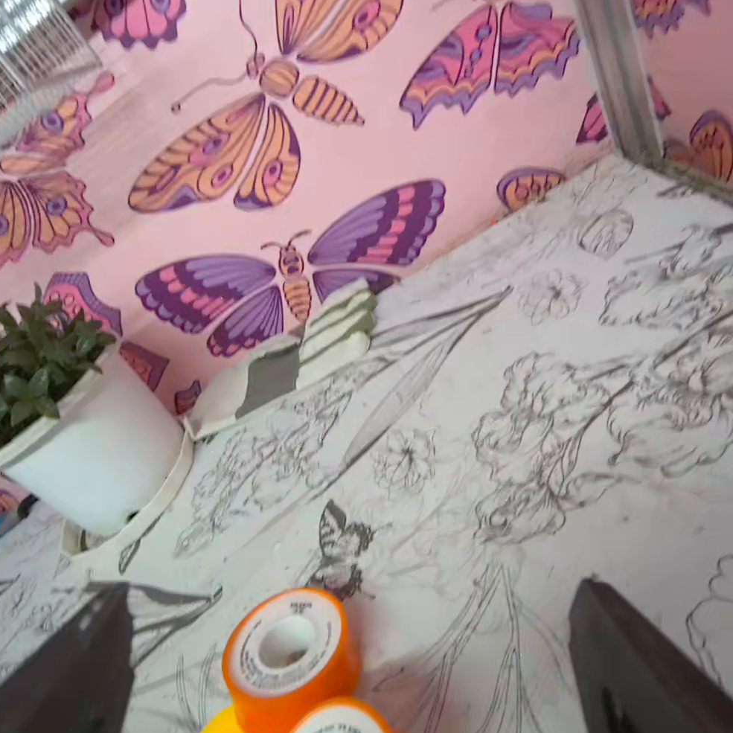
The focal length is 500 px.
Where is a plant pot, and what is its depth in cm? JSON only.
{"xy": [93, 460], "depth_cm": 46.9}
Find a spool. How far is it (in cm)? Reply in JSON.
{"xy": [316, 661], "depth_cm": 26.0}
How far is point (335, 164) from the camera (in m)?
0.56
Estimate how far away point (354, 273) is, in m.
0.61
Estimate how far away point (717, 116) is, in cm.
43.3
